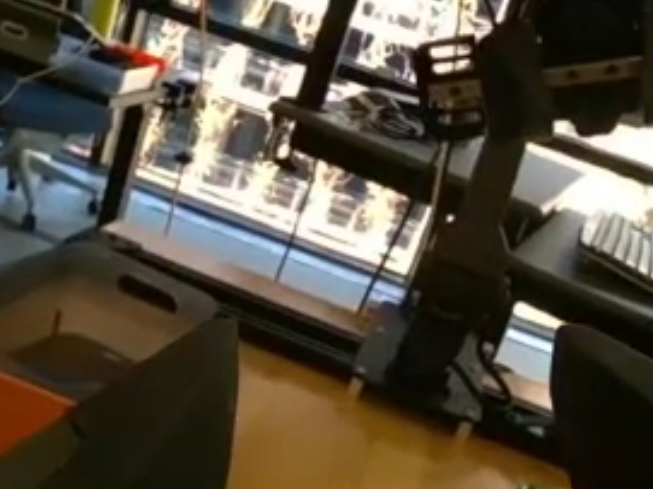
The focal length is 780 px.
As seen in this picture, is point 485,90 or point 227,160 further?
point 227,160

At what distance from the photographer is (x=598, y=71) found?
0.439 meters

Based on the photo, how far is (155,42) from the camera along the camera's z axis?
3.558 m

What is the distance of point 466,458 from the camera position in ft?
2.264

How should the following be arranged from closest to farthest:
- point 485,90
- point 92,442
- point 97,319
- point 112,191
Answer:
1. point 92,442
2. point 485,90
3. point 97,319
4. point 112,191

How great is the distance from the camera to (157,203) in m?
3.541

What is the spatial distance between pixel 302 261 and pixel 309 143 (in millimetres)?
2233

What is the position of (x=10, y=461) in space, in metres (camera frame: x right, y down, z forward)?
(-0.027, 0.018, 0.066)

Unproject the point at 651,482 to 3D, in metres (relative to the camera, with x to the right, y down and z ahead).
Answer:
(0.033, 0.024, 0.079)

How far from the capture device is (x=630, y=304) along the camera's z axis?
106.7 cm

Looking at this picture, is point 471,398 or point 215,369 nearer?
point 215,369

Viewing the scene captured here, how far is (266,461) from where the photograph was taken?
23.36 inches

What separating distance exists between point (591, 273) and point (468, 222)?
0.519m

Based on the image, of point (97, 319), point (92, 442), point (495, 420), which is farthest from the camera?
point (495, 420)

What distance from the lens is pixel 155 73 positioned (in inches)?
86.94

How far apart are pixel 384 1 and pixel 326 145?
2.224m

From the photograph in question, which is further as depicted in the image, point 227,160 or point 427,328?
point 227,160

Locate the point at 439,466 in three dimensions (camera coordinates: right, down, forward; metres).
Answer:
(0.096, 0.187, 0.664)

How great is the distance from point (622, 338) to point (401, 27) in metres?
2.430

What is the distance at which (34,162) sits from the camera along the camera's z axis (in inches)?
129.92

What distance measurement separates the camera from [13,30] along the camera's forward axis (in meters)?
1.993

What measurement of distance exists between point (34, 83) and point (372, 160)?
126.1cm

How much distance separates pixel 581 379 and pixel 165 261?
0.763 metres
